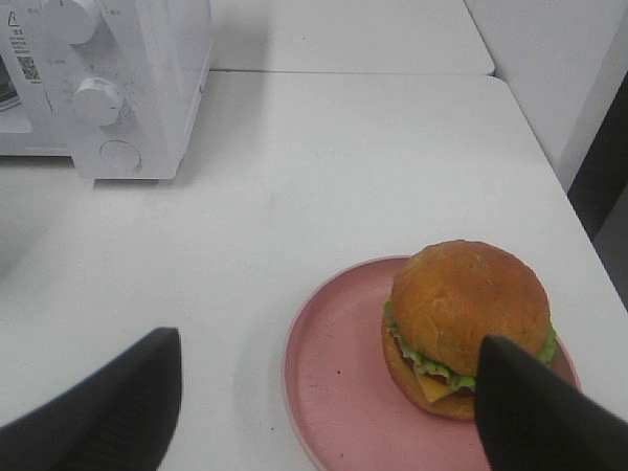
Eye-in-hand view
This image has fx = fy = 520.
[INFO] vertical aim offset for the pink plate located at [335, 409], gripper frame: 173 mm down
[INFO] the burger located at [470, 326] offset from gripper (L/R): 84 mm to the right
[INFO] forward distance from the gripper tips along the approach axis to the burger located at [470, 326]: 169 mm
[INFO] the pink plate located at [335, 409] distance from viewpoint: 363 mm
